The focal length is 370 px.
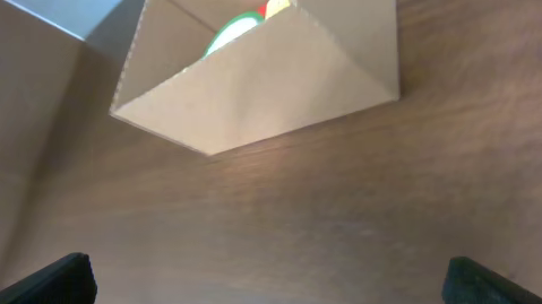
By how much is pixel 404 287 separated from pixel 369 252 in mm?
26

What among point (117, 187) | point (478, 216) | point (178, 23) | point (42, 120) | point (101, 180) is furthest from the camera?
point (42, 120)

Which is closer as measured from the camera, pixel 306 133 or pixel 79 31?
pixel 306 133

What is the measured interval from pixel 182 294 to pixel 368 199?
0.610ft

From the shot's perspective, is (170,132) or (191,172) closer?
(170,132)

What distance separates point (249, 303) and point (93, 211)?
0.345 m

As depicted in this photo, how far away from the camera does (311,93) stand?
0.744 feet

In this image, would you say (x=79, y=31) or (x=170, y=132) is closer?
(x=170, y=132)

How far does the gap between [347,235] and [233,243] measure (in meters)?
0.103

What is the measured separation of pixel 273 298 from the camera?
0.244m

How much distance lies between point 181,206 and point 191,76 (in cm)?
17.4

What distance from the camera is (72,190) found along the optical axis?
23.93 inches

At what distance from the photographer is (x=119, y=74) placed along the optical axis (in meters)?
0.650

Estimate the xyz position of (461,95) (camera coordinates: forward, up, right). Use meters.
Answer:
(0.200, 0.031, 0.104)

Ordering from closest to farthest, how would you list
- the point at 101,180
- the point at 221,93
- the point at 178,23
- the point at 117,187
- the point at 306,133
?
the point at 221,93
the point at 306,133
the point at 178,23
the point at 117,187
the point at 101,180

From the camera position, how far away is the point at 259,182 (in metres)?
0.291

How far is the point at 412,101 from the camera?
0.219 metres

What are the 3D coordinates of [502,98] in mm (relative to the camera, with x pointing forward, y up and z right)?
(183, 27, 117)

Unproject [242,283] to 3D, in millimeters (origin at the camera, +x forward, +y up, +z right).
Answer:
(269, -94, -20)

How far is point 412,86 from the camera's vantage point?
0.730 feet

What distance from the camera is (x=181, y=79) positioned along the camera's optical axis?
22.3cm

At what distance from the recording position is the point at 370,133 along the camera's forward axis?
0.232 metres

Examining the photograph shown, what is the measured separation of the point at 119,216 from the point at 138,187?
4.6 cm
